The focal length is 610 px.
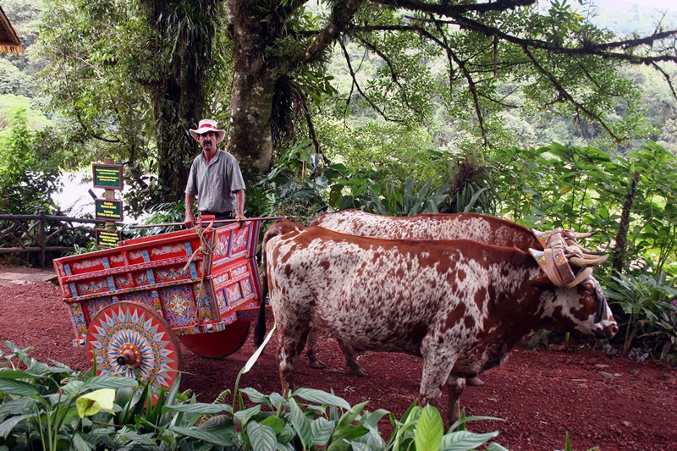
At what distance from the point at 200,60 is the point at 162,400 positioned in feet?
28.3

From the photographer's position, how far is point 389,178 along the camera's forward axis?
8.28 meters

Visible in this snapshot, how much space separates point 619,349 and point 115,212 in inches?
230

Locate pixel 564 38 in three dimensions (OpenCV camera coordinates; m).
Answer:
(3.42, -2.83, 9.23)

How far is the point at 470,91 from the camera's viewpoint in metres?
11.5

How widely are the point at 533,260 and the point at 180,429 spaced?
2.97m

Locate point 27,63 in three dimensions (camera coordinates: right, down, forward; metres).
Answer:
(-12.39, -6.44, 24.30)

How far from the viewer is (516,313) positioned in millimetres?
4199

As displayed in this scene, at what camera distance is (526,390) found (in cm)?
527

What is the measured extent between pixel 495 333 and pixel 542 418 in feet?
3.37

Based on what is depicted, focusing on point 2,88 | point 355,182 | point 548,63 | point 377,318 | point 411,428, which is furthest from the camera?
point 2,88

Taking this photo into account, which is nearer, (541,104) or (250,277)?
(250,277)

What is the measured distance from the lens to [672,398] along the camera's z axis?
16.9ft

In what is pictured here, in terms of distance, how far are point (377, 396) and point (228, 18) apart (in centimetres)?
719

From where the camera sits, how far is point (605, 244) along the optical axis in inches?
284

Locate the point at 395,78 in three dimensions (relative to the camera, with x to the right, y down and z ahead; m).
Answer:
(1.07, -2.77, 11.45)

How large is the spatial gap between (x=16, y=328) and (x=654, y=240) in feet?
24.3

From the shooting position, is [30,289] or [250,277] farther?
[30,289]

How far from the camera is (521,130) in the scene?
18.0m

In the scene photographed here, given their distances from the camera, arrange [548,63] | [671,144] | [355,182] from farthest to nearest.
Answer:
1. [671,144]
2. [548,63]
3. [355,182]

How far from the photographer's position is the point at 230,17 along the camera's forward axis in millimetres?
9344

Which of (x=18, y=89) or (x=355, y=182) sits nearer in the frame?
(x=355, y=182)

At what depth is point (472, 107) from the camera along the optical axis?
39.6 ft
